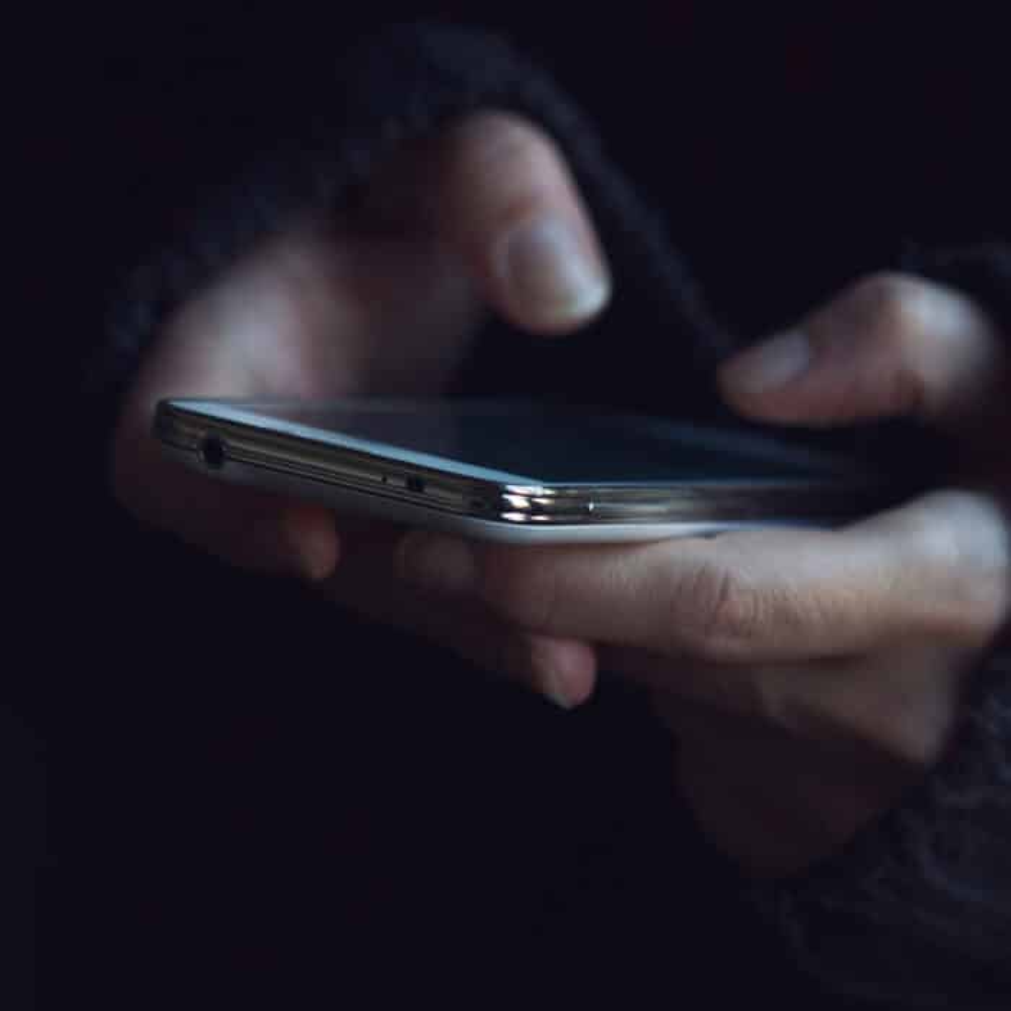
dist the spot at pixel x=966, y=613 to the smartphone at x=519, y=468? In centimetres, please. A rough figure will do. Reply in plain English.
Straight-line distance, the spot at pixel x=966, y=613 to the smartphone at x=519, y=468: 10 centimetres.
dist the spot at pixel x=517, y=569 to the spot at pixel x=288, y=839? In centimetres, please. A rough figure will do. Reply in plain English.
Straight-line distance, the spot at pixel x=517, y=569 to the spot at pixel x=288, y=839: 14 centimetres.
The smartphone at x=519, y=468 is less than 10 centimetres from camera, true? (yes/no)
No.
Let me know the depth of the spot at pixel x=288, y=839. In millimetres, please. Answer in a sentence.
The camera sees the spot at pixel x=288, y=839 at a depth of 432 millimetres.
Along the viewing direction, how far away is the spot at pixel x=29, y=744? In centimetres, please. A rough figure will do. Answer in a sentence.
The camera is separated from the spot at pixel x=29, y=744 by 45 centimetres.
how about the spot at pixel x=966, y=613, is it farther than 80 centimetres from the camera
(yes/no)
No.
